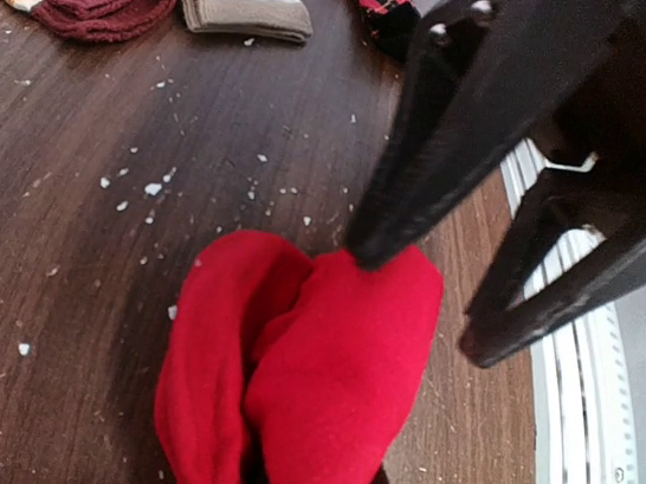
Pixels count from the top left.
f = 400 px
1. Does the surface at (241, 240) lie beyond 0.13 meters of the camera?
No
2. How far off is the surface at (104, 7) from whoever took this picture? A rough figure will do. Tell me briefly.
Maybe 0.12 meters.
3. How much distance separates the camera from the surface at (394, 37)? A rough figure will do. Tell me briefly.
About 0.24 meters from the camera.
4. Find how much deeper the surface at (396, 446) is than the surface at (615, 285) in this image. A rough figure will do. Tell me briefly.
Roughly 0.03 meters farther from the camera.
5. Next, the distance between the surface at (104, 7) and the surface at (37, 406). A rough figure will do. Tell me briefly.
About 0.14 meters.
